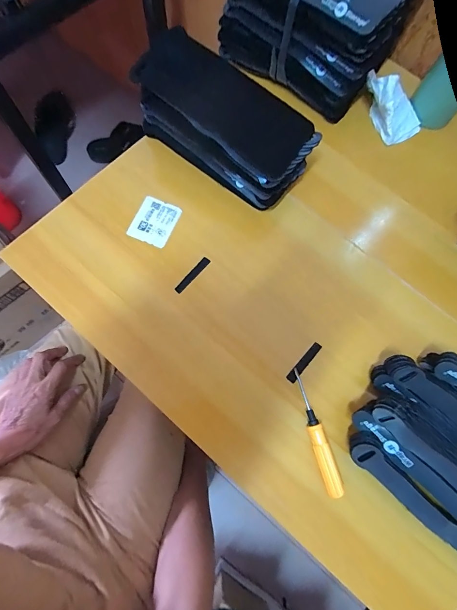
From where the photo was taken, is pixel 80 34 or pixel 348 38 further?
pixel 80 34

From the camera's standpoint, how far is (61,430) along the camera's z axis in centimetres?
44.4

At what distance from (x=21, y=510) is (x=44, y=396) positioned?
127 mm

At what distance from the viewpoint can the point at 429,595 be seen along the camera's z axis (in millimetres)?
297

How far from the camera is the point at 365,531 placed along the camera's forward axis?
30.7 cm

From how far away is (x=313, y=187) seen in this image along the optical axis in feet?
1.39

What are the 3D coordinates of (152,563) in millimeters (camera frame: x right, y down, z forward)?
(-86, 295, 356)

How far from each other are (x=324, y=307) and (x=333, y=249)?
0.07 metres

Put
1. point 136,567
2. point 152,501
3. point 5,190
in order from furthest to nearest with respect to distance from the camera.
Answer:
point 5,190
point 152,501
point 136,567

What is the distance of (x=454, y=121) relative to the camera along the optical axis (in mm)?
460

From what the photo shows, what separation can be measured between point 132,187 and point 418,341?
0.39m

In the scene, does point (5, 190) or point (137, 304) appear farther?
point (5, 190)

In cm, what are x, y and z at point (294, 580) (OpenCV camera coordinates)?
(14.9, 62.1, 70.5)

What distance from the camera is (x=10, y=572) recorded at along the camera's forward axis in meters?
0.25

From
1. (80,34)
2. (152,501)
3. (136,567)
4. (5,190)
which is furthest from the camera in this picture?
(5,190)

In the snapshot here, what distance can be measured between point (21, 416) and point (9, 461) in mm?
56

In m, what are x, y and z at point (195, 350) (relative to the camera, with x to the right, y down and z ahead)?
(-0.037, 0.052, 0.358)

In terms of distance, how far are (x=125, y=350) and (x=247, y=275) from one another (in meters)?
0.16

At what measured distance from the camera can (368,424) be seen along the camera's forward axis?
1.006 ft

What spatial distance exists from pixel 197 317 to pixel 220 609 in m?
0.55

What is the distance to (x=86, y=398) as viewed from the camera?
46.8 centimetres

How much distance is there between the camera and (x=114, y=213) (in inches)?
15.49

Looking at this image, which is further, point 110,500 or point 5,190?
point 5,190
